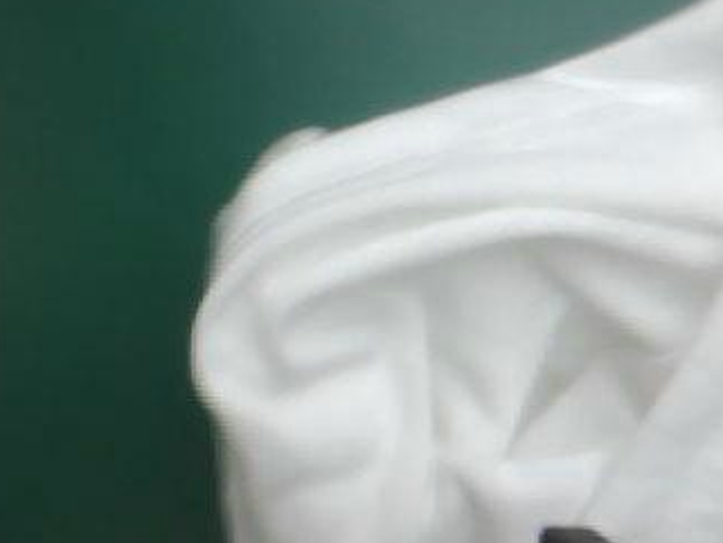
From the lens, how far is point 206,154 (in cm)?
22.4

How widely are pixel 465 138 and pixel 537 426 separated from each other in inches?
2.09

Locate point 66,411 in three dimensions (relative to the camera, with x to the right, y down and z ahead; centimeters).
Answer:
(-6.1, 2.9, 22.3)

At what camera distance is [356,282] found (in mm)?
198

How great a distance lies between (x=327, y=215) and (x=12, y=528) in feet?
0.308

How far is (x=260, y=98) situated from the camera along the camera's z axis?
224 mm

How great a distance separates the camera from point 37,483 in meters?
0.223

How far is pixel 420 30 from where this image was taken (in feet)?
0.721

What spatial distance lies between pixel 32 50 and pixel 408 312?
0.330 feet

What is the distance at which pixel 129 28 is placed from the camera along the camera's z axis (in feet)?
0.755

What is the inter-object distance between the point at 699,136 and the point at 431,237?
4.9 cm

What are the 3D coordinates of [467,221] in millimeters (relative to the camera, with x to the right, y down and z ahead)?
(18, -9, 198)

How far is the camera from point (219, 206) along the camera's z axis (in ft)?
0.729

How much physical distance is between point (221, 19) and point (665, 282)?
3.97 inches

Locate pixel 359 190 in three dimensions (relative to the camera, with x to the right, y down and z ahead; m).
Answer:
(0.000, -0.015, 0.202)

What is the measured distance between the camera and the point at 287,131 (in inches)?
8.74

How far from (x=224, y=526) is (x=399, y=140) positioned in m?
0.082

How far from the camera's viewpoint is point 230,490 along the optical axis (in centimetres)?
20.6
